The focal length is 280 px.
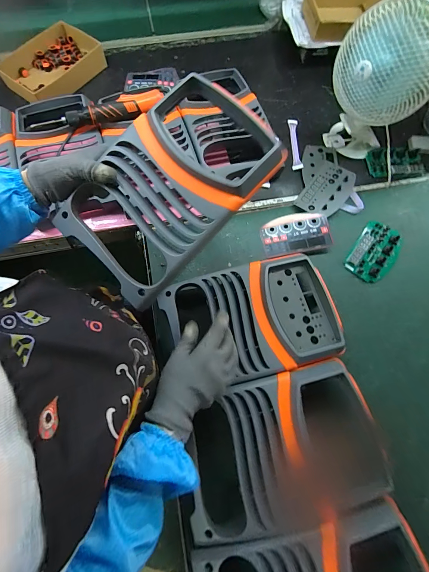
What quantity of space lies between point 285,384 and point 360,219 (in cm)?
41.6

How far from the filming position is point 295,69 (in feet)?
2.59

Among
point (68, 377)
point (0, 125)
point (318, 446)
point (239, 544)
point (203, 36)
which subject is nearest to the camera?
point (68, 377)

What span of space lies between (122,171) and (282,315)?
0.37 meters

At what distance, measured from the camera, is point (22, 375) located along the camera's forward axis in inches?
7.75

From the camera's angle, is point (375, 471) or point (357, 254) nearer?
point (375, 471)

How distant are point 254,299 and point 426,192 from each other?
519 millimetres

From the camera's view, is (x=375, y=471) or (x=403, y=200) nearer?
(x=375, y=471)

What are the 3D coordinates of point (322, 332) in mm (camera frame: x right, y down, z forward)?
(185, 71, 543)

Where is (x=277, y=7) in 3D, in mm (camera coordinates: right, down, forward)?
(210, -937, 814)

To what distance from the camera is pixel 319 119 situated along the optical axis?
29.90 inches

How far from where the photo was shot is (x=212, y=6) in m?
0.86

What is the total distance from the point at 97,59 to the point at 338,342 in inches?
37.59

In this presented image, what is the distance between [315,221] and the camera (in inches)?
25.37

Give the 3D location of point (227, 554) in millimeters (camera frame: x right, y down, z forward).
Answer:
(12, 372, 476)

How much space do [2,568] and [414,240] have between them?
79.5 cm

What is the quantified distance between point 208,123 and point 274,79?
1.147 feet

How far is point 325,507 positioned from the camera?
1.594 feet

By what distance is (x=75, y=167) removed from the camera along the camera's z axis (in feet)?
1.14

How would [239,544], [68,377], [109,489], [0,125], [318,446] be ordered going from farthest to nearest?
[0,125]
[318,446]
[239,544]
[109,489]
[68,377]

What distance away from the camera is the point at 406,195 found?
2.264 feet

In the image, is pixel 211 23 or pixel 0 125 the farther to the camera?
pixel 211 23

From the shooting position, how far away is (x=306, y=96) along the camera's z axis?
774 millimetres
